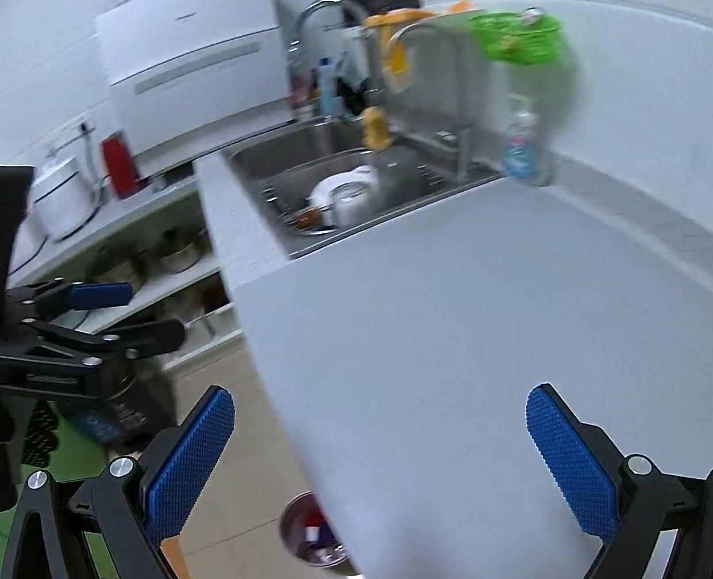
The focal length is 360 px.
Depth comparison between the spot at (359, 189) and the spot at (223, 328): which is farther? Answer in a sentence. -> The spot at (223, 328) is further away.
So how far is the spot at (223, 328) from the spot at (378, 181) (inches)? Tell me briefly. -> Estimated: 43 inches.
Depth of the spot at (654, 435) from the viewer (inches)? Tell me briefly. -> Somewhere near 8 inches.
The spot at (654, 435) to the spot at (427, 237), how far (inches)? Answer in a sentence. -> It's about 14 inches.
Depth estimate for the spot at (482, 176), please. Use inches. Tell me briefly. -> Around 22 inches.
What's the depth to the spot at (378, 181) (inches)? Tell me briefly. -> Somewhere near 23 inches.
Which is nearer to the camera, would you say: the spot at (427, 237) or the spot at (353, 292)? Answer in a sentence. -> It's the spot at (353, 292).
